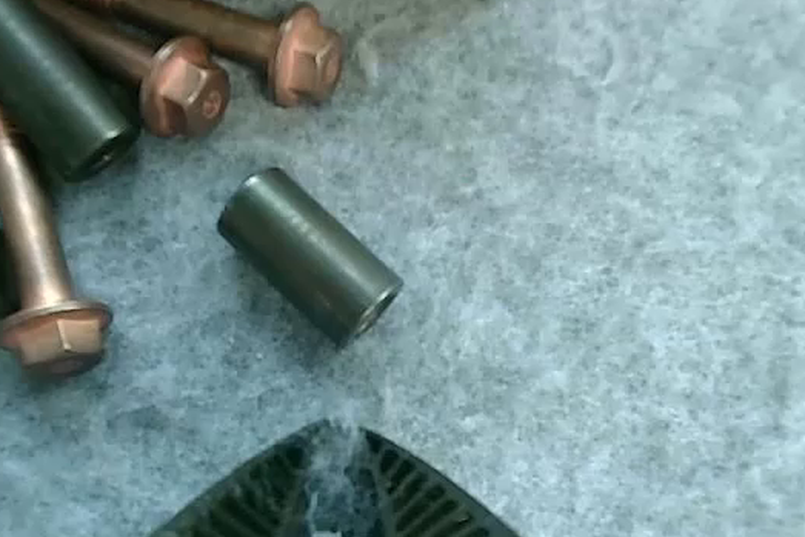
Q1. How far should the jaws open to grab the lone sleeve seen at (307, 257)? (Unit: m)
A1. 0.017m.

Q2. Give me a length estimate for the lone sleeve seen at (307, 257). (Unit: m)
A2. 0.035m.

